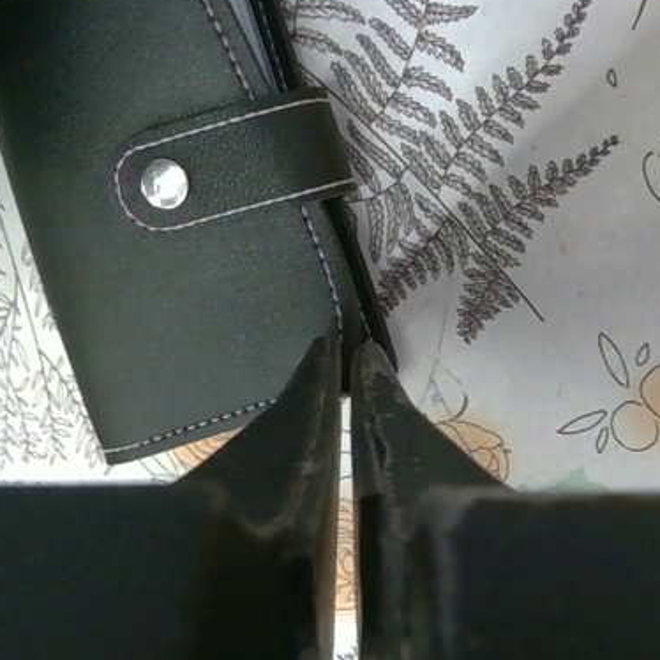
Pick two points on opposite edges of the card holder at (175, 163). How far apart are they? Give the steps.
Physical size: about 6.9 cm
Opposite edges: (20, 208), (328, 105)
Size in the image = sqrt((328 - 20)^2 + (208 - 105)^2) = 325 px
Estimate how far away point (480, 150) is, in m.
0.153
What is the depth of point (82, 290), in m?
0.160
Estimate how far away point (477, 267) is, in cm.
15.6
